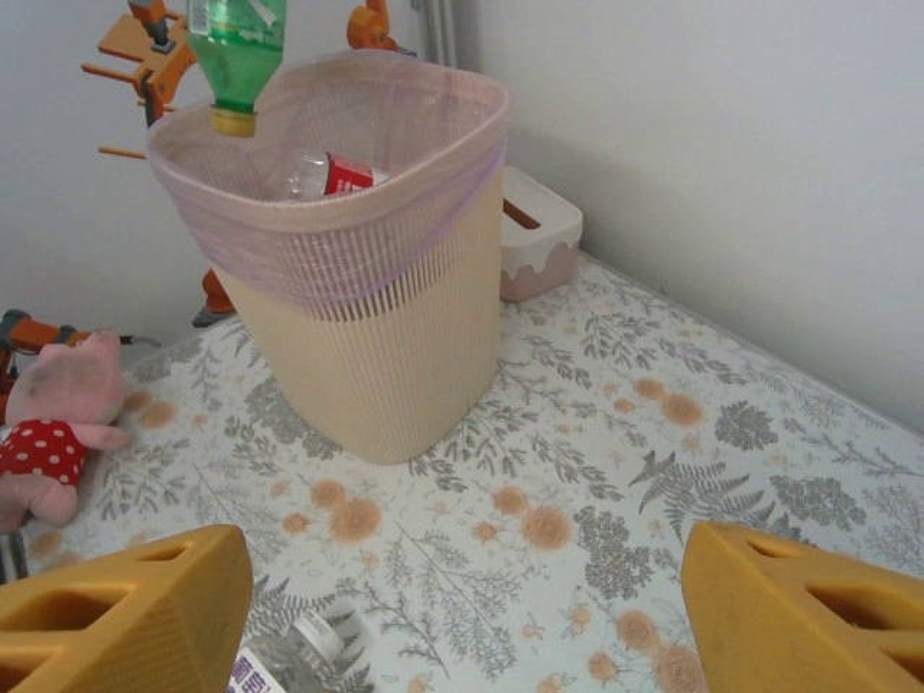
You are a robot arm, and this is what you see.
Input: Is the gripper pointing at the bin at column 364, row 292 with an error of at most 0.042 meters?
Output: No
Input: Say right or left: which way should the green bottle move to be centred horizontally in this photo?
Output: Right
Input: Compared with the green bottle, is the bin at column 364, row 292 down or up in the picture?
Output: Down
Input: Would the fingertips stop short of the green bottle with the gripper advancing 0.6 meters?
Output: No
